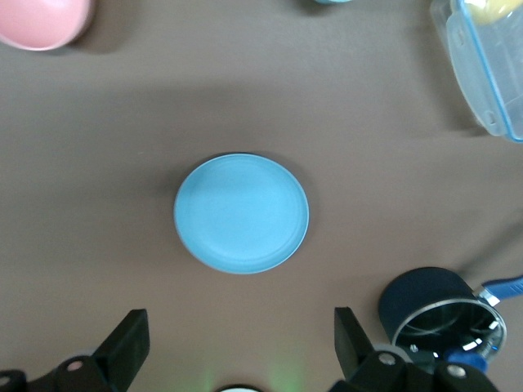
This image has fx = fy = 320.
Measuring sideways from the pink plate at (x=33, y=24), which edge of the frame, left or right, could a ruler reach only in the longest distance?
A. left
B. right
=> B.
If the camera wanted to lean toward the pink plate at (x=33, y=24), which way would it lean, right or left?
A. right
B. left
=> B.
